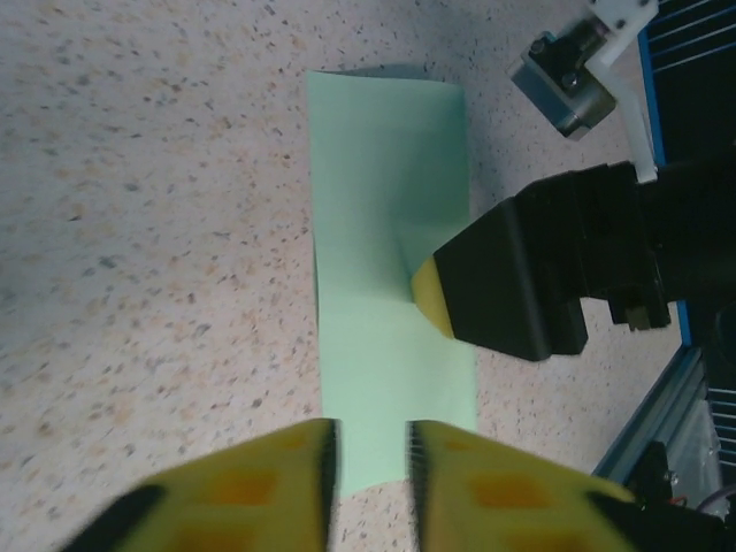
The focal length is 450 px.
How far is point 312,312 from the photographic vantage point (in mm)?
194

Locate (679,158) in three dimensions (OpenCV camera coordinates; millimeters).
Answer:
(389, -147, 554)

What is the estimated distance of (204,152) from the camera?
0.166 m

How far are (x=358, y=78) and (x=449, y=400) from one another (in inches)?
6.98

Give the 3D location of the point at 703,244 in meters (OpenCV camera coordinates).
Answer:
(0.120, -0.011, 0.158)

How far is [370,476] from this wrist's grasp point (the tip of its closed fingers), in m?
0.133

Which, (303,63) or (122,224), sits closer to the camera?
(122,224)

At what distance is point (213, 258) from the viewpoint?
6.55 inches

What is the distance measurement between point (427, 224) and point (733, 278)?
0.135 metres

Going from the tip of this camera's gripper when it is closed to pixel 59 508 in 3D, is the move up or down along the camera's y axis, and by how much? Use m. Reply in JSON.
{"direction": "down", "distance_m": 0.035}

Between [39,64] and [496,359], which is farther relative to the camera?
[496,359]

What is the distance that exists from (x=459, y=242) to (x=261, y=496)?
12.4 centimetres

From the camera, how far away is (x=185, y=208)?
16.1 cm

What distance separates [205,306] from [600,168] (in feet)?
0.495

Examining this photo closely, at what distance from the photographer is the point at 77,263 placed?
0.138m

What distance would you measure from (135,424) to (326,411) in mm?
78

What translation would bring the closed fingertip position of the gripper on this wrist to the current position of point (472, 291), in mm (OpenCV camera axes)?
(39, -28, 80)

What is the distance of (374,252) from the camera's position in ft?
0.721

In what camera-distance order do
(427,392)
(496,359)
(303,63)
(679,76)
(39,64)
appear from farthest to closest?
(679,76) > (496,359) > (427,392) > (303,63) > (39,64)

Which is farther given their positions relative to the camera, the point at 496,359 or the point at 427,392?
the point at 496,359

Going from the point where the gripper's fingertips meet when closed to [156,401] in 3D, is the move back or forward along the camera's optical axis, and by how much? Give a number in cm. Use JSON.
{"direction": "forward", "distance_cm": 5.8}

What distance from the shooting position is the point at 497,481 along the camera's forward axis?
6.9 centimetres

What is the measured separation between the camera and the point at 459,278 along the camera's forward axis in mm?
176

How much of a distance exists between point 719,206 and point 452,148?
141 mm

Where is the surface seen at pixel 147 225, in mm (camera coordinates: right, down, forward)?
(-75, -17, 152)

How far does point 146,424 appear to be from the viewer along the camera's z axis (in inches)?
5.83

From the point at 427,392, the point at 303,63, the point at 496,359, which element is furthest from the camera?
the point at 496,359
